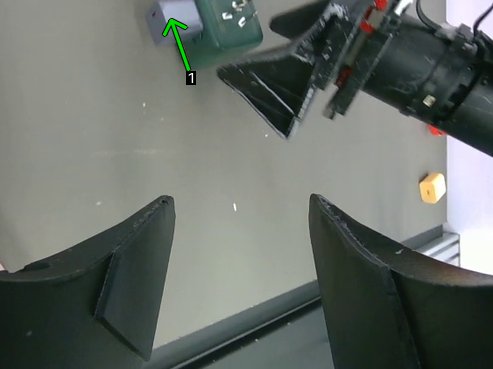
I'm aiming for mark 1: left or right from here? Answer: Left
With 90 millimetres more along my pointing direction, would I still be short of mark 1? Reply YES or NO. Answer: YES
